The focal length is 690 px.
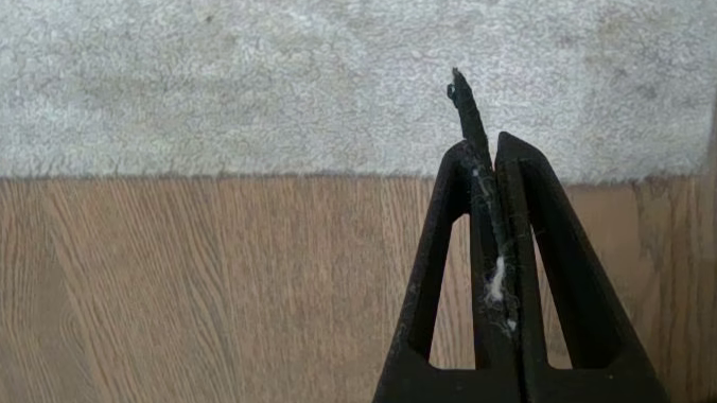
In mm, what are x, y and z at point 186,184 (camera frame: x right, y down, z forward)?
(-120, -12, 508)

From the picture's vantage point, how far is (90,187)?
0.52 metres

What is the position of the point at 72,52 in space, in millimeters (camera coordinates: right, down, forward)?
(-183, -97, 470)

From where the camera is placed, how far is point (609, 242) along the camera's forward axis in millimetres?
489

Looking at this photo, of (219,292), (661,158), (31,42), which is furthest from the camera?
(219,292)

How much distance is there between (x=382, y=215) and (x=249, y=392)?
0.663ft

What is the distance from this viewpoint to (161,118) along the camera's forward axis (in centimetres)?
48.1

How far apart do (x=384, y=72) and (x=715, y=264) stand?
0.28 meters

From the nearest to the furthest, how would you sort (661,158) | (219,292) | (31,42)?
1. (661,158)
2. (31,42)
3. (219,292)

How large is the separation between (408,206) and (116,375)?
0.29 m

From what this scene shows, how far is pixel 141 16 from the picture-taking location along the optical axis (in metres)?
0.45

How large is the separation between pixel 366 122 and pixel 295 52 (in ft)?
0.21

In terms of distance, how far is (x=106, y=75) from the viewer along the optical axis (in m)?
0.47

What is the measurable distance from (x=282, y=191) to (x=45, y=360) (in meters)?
0.27

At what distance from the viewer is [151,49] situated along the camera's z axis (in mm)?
461

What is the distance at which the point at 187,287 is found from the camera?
549mm

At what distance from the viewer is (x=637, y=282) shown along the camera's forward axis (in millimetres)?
500

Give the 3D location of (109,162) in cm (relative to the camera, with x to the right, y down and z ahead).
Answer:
(-17.0, -2.7, 50.2)

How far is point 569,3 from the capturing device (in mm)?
407

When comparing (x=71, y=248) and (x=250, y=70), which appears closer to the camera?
(x=250, y=70)

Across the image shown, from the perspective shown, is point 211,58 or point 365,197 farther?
point 365,197

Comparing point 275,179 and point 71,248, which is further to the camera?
point 71,248

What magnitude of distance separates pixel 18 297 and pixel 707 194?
53.1 centimetres
